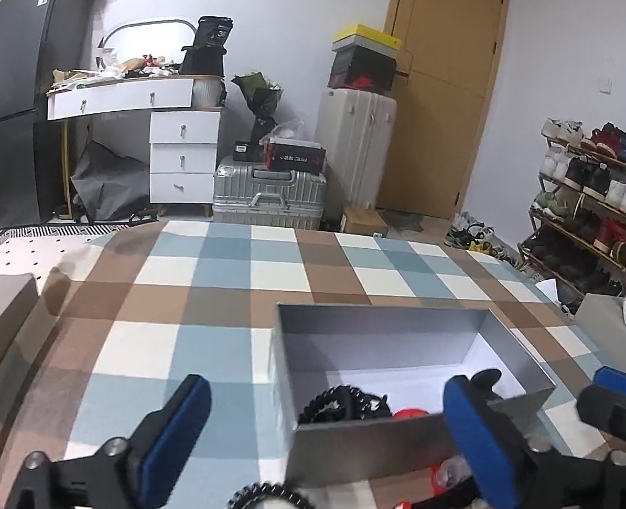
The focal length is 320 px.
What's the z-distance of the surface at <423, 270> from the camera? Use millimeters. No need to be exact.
437
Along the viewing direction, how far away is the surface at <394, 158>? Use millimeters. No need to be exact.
2064
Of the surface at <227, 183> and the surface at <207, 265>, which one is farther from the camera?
surface at <227, 183>
